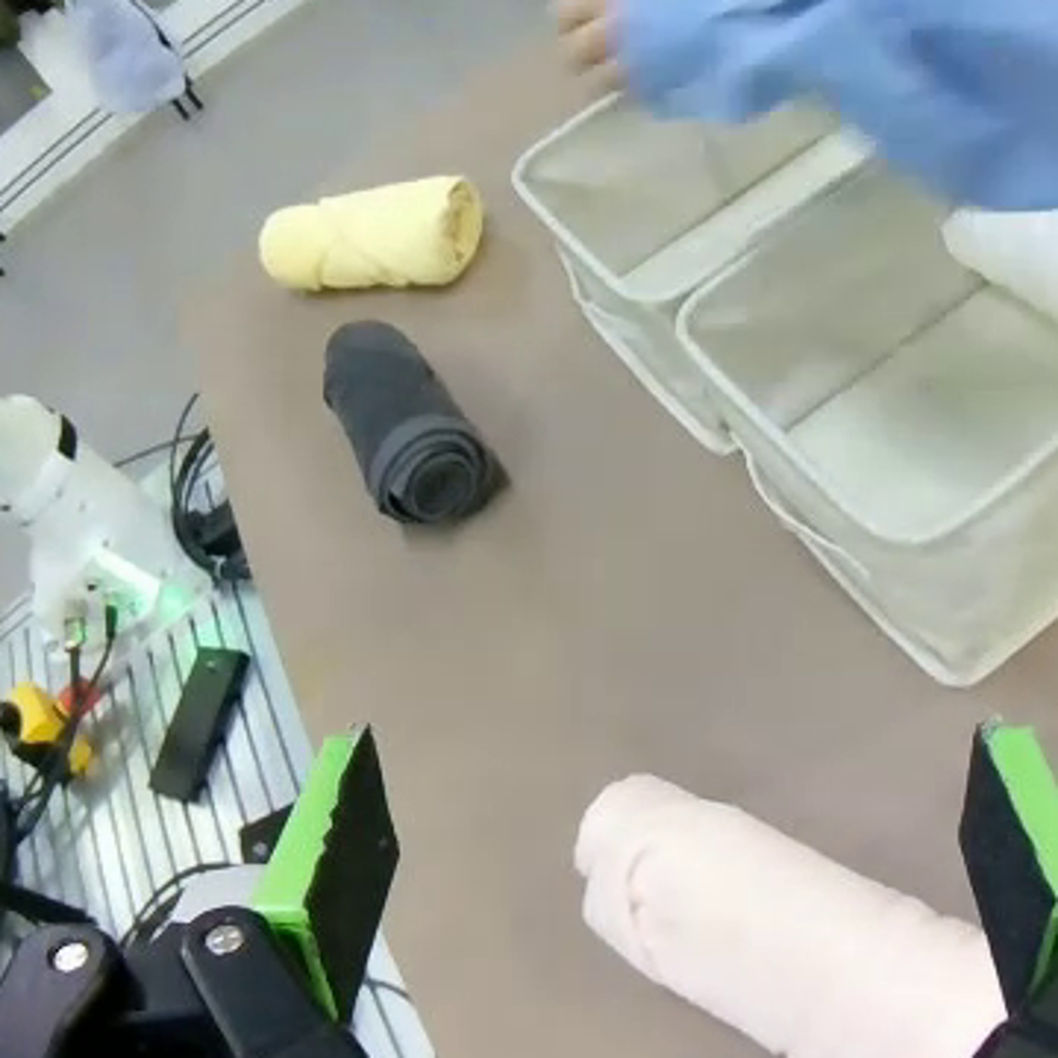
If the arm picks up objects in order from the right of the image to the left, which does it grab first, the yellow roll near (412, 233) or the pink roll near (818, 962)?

The pink roll

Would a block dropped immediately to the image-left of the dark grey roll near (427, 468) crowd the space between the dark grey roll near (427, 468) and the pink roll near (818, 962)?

No

